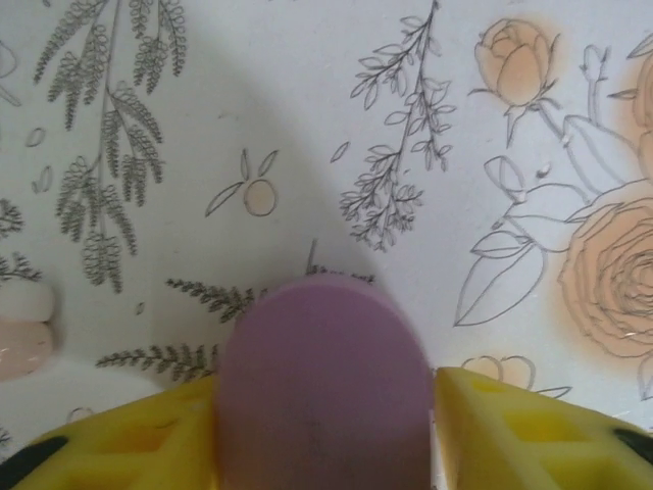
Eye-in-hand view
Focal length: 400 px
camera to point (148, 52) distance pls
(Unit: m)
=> About 0.094 m.
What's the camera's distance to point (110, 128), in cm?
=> The depth is 9.5 cm.
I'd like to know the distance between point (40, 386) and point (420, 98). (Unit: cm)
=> Around 11.8 cm.
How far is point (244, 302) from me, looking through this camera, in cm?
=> Point (244, 302) sits about 9.6 cm away.
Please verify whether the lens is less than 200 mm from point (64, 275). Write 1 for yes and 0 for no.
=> 1
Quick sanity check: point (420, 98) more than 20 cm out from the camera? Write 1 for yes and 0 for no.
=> 0
